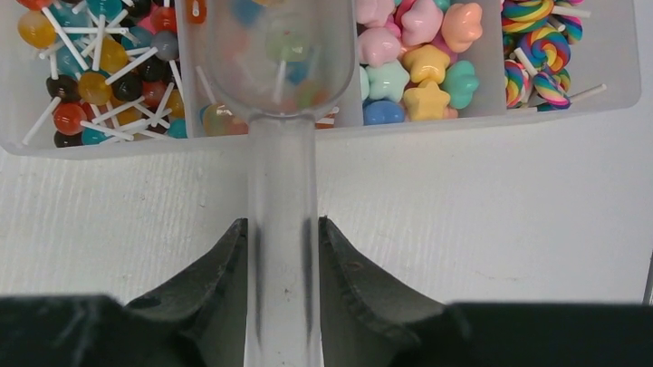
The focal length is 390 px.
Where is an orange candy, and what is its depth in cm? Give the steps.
Location: (68, 114)
Edges: (70, 102), (70, 135)
Apparent span = 135 − 102 = 33 px
True span ≈ 1.5 cm
Depth = focal length × true span ÷ apparent span = 390 × 1.5 ÷ 33 = 17.7 cm
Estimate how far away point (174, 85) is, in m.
0.192
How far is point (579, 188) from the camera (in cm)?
24.8
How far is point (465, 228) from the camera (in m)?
0.237
